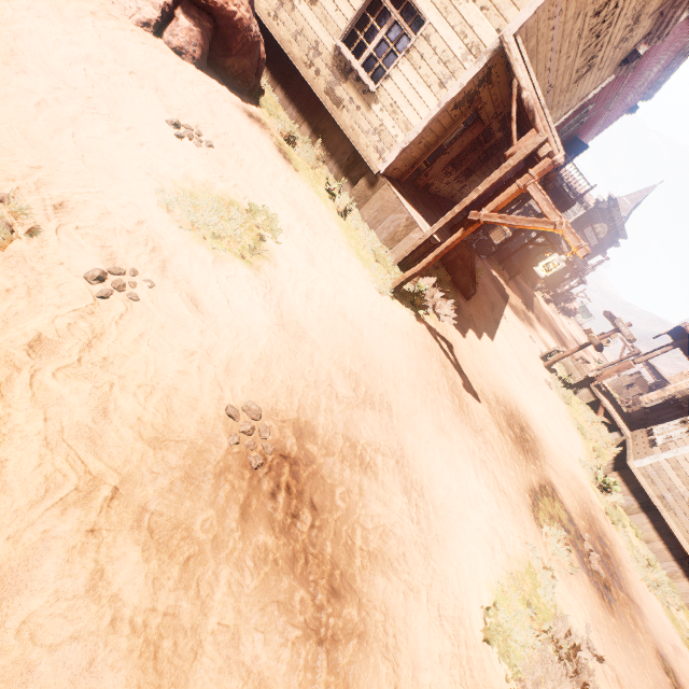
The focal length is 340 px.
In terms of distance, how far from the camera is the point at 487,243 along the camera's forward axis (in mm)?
18344

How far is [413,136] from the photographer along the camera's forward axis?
23.8 feet

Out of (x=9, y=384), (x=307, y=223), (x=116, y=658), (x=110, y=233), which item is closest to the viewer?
(x=116, y=658)

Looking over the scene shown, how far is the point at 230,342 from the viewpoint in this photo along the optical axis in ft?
11.5

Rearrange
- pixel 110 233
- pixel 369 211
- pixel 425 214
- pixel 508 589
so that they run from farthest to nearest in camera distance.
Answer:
pixel 425 214, pixel 369 211, pixel 508 589, pixel 110 233

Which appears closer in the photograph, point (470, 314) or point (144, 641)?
point (144, 641)

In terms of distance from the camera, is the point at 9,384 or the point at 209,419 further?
the point at 209,419

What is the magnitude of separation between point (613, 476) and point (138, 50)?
1625 cm

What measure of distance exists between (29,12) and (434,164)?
8.55 metres

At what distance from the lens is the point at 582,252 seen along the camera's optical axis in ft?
16.6

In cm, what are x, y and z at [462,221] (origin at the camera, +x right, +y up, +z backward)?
(340, 355, -993)

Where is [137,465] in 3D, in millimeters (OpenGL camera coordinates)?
(-1422, -831, -2363)

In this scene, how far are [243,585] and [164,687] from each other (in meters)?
0.64

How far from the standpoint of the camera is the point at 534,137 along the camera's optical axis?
622 centimetres

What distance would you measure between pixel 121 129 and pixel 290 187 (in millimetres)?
2922

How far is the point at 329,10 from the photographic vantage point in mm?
7340

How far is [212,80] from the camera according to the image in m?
6.62

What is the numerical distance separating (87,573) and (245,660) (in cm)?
114

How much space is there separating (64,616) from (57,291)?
83.0 inches

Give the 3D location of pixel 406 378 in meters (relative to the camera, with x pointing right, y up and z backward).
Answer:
(1.02, -0.56, -5.68)

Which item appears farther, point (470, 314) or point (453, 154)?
point (470, 314)

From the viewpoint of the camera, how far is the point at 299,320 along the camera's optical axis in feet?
14.9

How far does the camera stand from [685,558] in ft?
34.0
